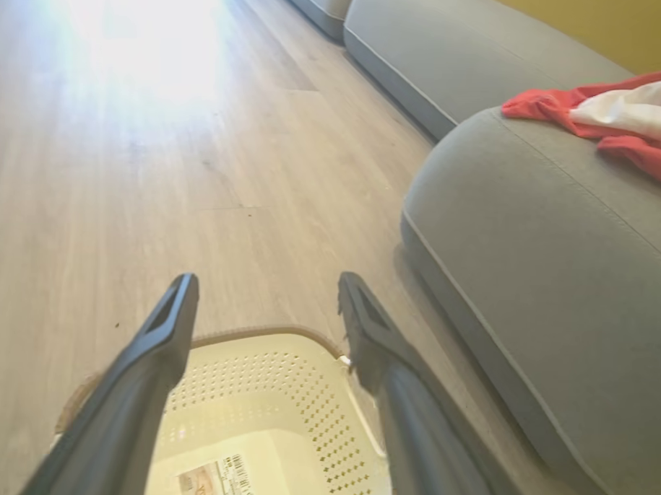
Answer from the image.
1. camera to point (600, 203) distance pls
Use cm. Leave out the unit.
46.1
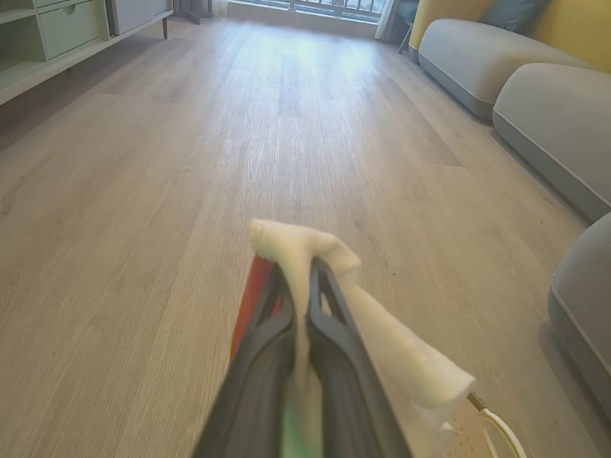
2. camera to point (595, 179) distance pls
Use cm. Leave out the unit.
111.1
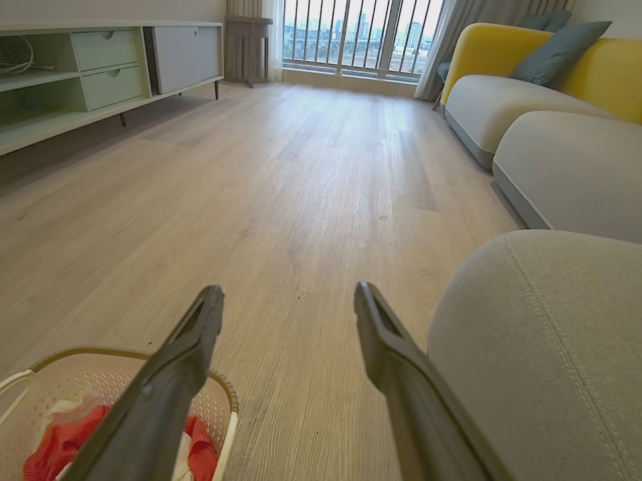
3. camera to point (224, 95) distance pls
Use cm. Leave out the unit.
284.2
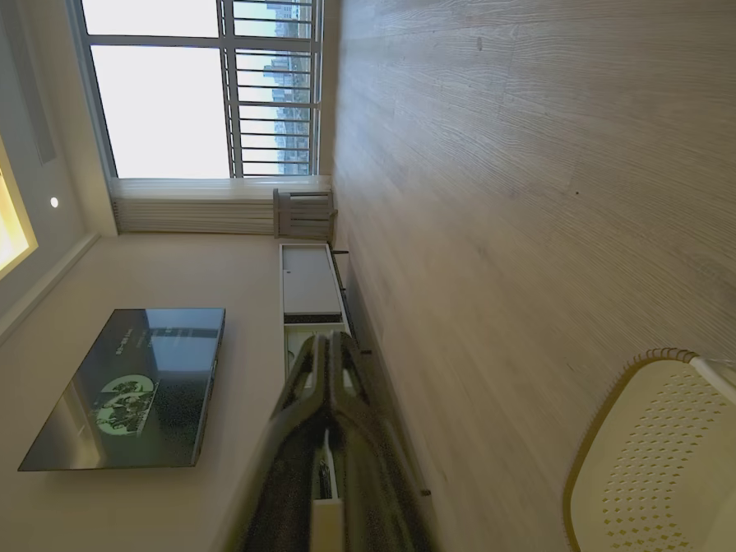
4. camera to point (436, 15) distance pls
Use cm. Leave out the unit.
131.5
